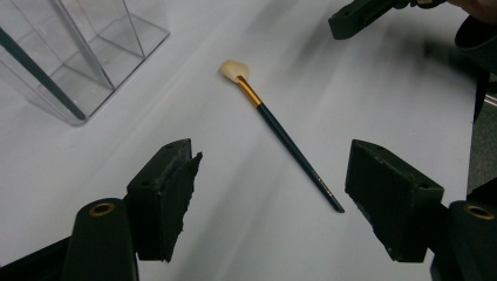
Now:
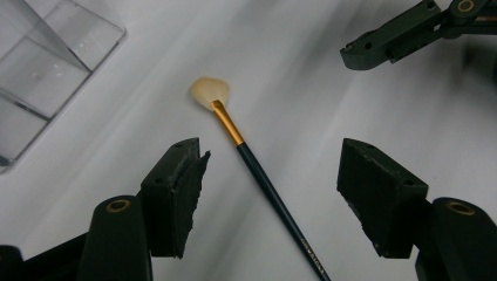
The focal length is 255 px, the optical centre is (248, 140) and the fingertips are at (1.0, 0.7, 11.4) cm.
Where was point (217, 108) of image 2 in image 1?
[241, 80]
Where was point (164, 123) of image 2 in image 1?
[200, 92]
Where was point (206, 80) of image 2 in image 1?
[232, 61]
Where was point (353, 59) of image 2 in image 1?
[337, 26]
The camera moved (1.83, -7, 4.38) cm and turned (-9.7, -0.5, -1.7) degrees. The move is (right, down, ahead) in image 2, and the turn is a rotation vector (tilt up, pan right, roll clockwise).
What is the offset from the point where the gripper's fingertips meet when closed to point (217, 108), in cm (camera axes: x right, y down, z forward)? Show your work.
In image 1: (241, 80)
Lens distortion: small
With the camera's turn undone = (241, 80) rotated by (9.7, 0.5, 1.7) degrees = (245, 32)
Shift in y = 32 − 108 = -76 px
Pixels from centre = 32 − 140 = -108 px
Depth = (focal length × move down − pixels from centre × move ahead) / shift = (255 × (-7) − (-108) × 4.38) / (-76) = (-1785 − (-473.04)) / (-76) = -1311.96 / (-76) = 17.3 cm
Right of the camera = (x − centre x) × depth / focal length = (217 − 248) × 17.3 / 255 = -2.1 cm
Down from the camera = (y − centre y) × depth / focal length = (108 − 140) × 17.3 / 255 = -2.2 cm
Offset = (right, down, depth) − fingertips = (-2.1, -2.2, 17.3) − (1.0, 0.7, 11.4) = (-3.1, -2.9, 5.9) cm
Between the fingers? no
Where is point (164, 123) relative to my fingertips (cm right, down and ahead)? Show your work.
In image 1: (200, 92)
Lens distortion: small
With the camera's turn undone = (200, 92) rotated by (9.7, 0.5, 1.7) degrees = (202, 44)
Shift in y = 44 − 123 = -79 px
Pixels from centre = 44 − 140 = -96 px
Depth = (focal length × move down − pixels from centre × move ahead) / shift = (255 × (-7) − (-96) × 4.38) / (-79) = (-1785 − (-420.48)) / (-79) = -1364.52 / (-79) = 17.3 cm
Right of the camera = (x − centre x) × depth / focal length = (164 − 248) × 17.3 / 255 = -5.7 cm
Down from the camera = (y − centre y) × depth / focal length = (123 − 140) × 17.3 / 255 = -1.2 cm
Offset = (right, down, depth) − fingertips = (-5.7, -1.2, 17.3) − (1.0, 0.7, 11.4) = (-6.7, -1.9, 5.9) cm
Between the fingers? no
